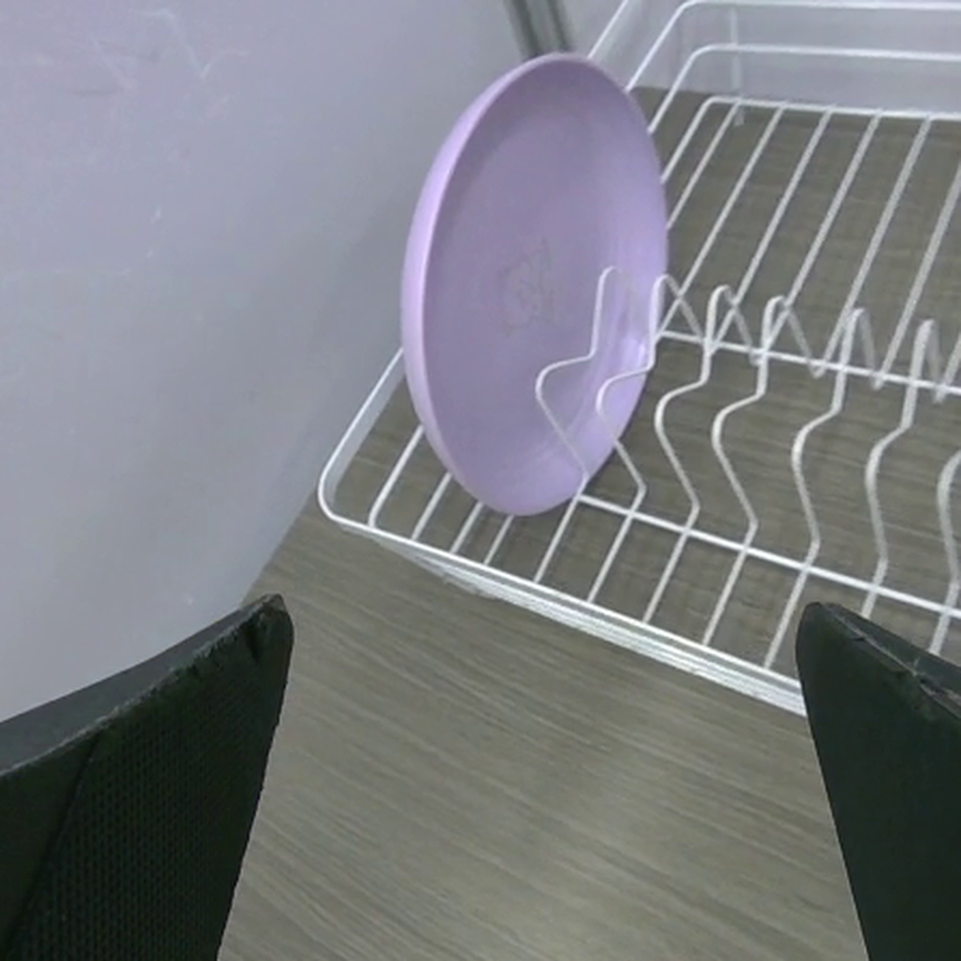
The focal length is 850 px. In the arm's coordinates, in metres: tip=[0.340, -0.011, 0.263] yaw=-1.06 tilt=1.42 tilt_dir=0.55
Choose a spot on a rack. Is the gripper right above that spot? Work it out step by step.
Rack: pixel (936, 323)
Where the gripper would land: (710, 852)
Offset right in the image ≈ 0.143 m
Offset up in the image ≈ 0.250 m
Image right, in the arm's axes = (cos(yaw), sin(yaw)) = (cos(-1.06), sin(-1.06)) = (0.489, -0.872)
Image up, in the arm's axes = (-sin(yaw), cos(yaw)) = (0.872, 0.489)
Move = offset right × image right + offset up × image up = 0.143 × (0.489, -0.872) + 0.250 × (0.872, 0.489) = (0.288, -0.002) m
Target = tip + move = (0.340, -0.011) + (0.288, -0.002) = (0.628, -0.013) m
Distance to move = √(0.288² + (-0.002)²) = 0.288 m
Lined up (within 0.02 m)? 0.288 ≥ 0.02, so no
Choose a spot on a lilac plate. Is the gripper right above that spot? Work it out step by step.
Lilac plate: pixel (542, 194)
Where the gripper would land: (710, 852)
Offset right in the image ≈ -0.034 m
Offset up in the image ≈ 0.251 m
Image right, in the arm's axes = (cos(yaw), sin(yaw)) = (cos(-1.06), sin(-1.06)) = (0.489, -0.872)
Image up, in the arm's axes = (-sin(yaw), cos(yaw)) = (0.872, 0.489)
Move = offset right × image right + offset up × image up = -0.034 × (0.489, -0.872) + 0.251 × (0.872, 0.489) = (0.202, 0.152) m
Target = tip + move = (0.340, -0.011) + (0.202, 0.152) = (0.542, 0.141) m
Distance to move = √(0.202² + 0.152²) = 0.253 m
Lined up (within 0.02 m)? 0.253 ≥ 0.02, so no
